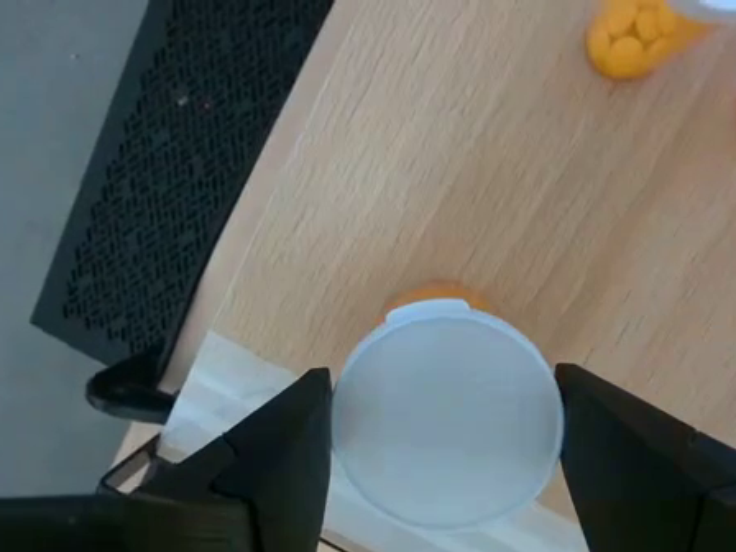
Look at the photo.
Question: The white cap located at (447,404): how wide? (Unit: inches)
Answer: Approximately 1.7 inches.

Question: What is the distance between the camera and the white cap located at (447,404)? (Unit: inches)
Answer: The camera is 3.8 inches from the white cap located at (447,404).

